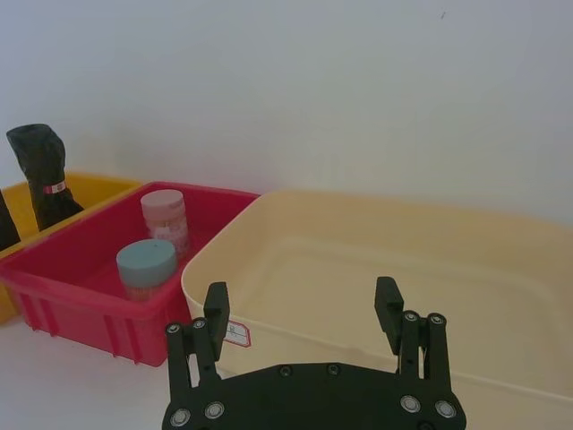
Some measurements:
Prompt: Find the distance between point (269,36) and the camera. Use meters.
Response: Roughly 0.397 m

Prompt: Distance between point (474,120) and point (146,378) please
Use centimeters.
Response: Roughly 40.4 cm

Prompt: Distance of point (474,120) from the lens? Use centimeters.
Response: Roughly 36.8 cm

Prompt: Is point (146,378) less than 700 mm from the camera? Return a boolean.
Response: True

